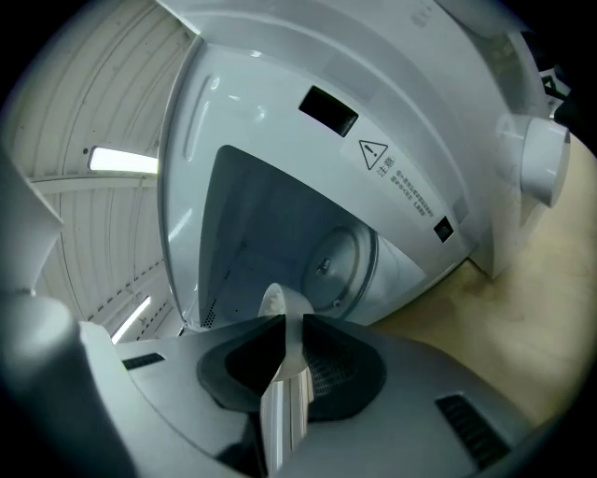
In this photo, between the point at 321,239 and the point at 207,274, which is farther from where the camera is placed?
the point at 321,239

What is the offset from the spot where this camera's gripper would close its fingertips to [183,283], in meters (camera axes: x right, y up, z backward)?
(-0.104, 0.016, -0.008)

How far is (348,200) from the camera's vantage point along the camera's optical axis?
0.218 ft

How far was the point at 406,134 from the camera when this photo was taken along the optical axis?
4.2cm

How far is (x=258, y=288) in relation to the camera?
13.46 inches

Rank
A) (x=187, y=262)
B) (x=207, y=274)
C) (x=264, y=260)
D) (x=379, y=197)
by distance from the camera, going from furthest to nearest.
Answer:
(x=264, y=260) → (x=207, y=274) → (x=187, y=262) → (x=379, y=197)

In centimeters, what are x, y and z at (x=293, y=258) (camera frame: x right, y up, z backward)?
(-0.8, -3.7, -41.4)

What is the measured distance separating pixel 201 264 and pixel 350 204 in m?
0.12

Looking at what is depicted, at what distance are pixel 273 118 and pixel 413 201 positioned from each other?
3.12 inches

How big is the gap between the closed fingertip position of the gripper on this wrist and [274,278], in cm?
29.1

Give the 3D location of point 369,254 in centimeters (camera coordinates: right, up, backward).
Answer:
(9.9, -1.2, -17.7)

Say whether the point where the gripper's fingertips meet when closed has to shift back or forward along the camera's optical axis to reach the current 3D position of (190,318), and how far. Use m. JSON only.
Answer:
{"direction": "forward", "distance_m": 0.074}

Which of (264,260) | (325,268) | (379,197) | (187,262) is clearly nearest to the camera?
(379,197)

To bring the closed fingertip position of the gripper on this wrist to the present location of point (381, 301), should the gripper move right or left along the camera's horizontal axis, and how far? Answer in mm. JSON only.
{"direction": "right", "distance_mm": 102}

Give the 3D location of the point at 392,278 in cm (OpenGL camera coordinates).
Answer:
(10.6, -3.6, -13.7)

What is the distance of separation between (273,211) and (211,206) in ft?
0.87

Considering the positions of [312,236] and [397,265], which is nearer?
[397,265]

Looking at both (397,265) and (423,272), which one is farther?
(397,265)

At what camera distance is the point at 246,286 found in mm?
326

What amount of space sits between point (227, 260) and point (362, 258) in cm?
27.8

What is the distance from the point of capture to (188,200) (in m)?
0.07

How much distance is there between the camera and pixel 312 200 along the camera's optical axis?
1.020 ft

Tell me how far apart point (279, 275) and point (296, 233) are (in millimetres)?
132

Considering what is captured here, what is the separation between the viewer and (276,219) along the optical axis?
347 mm

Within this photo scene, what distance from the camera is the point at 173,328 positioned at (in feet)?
9.49

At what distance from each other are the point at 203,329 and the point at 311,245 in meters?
0.30

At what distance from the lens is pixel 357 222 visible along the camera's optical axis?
231 millimetres
